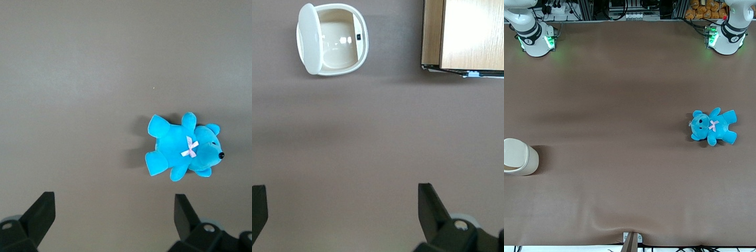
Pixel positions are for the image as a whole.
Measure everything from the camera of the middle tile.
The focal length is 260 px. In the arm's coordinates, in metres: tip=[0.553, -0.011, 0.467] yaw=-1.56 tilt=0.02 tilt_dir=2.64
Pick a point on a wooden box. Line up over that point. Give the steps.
Wooden box: pixel (485, 0)
Going straight down, the gripper lands at: (359, 87)
Gap right in the picture ~ 0.225 m
Gap up in the picture ~ 0.167 m
Picture right, in the arm's axes = (cos(yaw), sin(yaw)) = (cos(-1.56), sin(-1.56)) = (0.011, -1.000)
Picture up, in the arm's axes = (-sin(yaw), cos(yaw)) = (1.000, 0.011)
Move = gap right * picture right + gap up * picture up = 0.225 * (0.011, -1.000) + 0.167 * (1.000, 0.011) = (0.169, -0.223) m
Goal = tip + move = (0.553, -0.011) + (0.169, -0.223) = (0.722, -0.234) m
Length of the move = sqrt(0.169**2 + (-0.223)**2) = 0.280 m
Lined up to begin with (within 0.02 m)? 0.280 >= 0.02, so no
